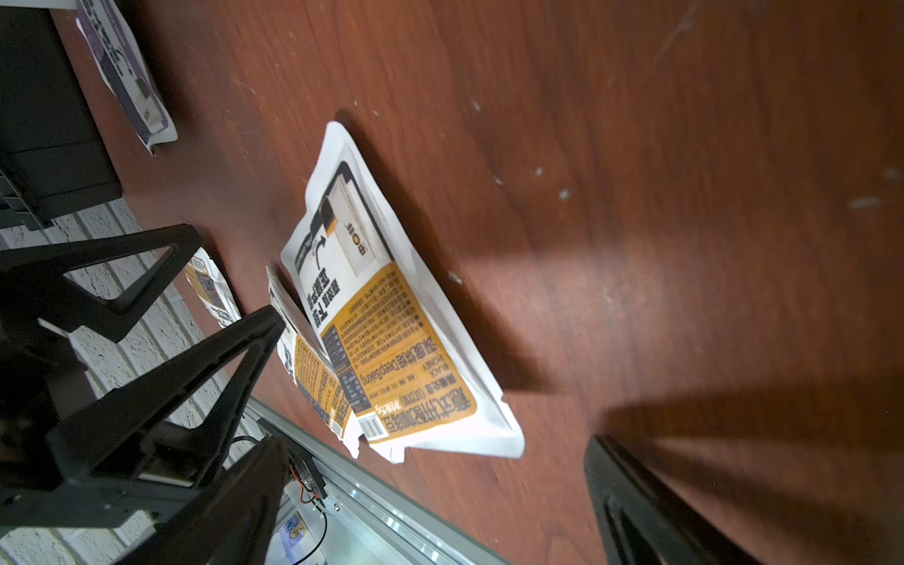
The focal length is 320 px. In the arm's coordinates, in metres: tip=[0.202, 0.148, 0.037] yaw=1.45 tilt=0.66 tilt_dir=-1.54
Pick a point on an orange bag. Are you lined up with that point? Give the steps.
Orange bag: pixel (386, 318)
Where the gripper would land if it went straight down: (486, 394)
Gap right in the picture ≈ -0.045 m
Gap up in the picture ≈ 0.014 m
Picture right, in the arm's axes = (cos(yaw), sin(yaw)) = (cos(1.45), sin(1.45)) = (0.121, 0.993)
Picture up, in the arm's axes = (-sin(yaw), cos(yaw)) = (-0.993, 0.121)
Move = gap right * picture right + gap up * picture up = -0.045 * (0.121, 0.993) + 0.014 * (-0.993, 0.121) = (-0.019, -0.043) m
Target = tip + move = (0.202, 0.148) + (-0.019, -0.043) = (0.183, 0.105) m
Distance to move = sqrt((-0.019)^2 + (-0.043)^2) = 0.047 m
Lined up (within 0.02 m)? 0.047 >= 0.02, so no
